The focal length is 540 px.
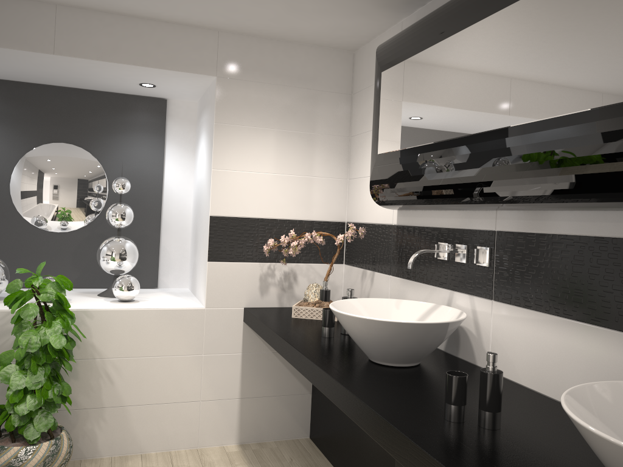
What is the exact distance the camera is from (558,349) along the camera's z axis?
5.94 feet

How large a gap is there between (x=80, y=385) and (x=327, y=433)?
144cm

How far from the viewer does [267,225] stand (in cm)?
337

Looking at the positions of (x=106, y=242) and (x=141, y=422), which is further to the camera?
(x=106, y=242)

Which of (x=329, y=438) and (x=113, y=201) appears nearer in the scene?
(x=329, y=438)

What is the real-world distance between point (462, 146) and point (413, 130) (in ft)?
1.18

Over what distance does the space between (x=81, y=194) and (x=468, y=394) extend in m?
2.95

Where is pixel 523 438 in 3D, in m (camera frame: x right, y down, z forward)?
(0.58, 0.61, 1.47)

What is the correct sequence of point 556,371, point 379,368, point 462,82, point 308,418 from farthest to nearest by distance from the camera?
point 308,418 > point 379,368 > point 462,82 > point 556,371

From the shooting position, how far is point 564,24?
4.96 ft

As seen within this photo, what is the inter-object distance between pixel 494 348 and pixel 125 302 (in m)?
2.20

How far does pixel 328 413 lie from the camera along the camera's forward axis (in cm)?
321

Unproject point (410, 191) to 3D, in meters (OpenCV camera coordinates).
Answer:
(0.44, -0.11, 2.38)

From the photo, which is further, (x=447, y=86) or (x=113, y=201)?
(x=113, y=201)

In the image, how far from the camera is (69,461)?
2.72 metres

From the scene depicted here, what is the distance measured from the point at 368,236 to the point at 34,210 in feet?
7.42

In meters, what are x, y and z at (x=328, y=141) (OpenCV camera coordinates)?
(0.11, -0.48, 3.50)

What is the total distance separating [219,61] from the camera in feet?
10.7

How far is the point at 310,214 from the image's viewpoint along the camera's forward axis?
347cm

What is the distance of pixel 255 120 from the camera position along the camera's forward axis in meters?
3.34

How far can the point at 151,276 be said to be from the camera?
393 cm

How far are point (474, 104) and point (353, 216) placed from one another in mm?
1648

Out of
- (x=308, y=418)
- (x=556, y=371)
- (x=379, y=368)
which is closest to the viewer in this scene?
(x=556, y=371)
